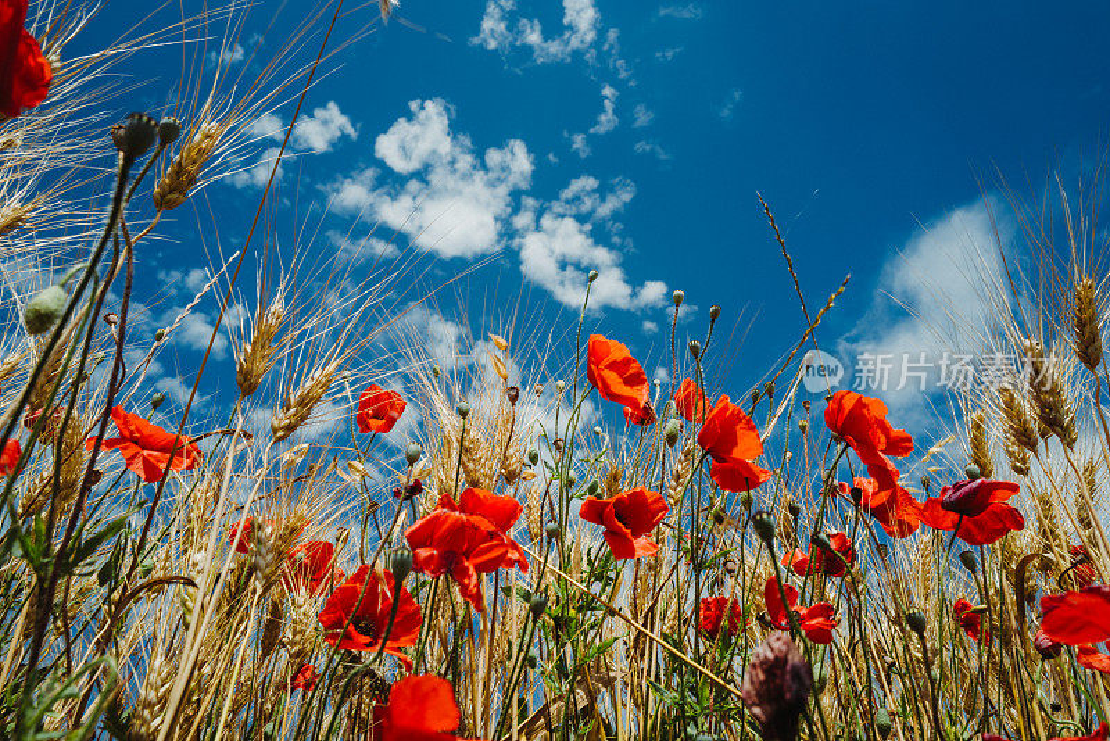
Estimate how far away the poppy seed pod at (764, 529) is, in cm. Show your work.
Edges: (757, 511), (770, 547)
Real size ≈ 2.2 cm
Size in pixels = sqrt((770 - 757)^2 + (547 - 511)^2) = 38 px
Focal length ≈ 680 px
Depth = focal length * real size / size in pixels = 680 * 2.2 / 38 = 39.4 cm
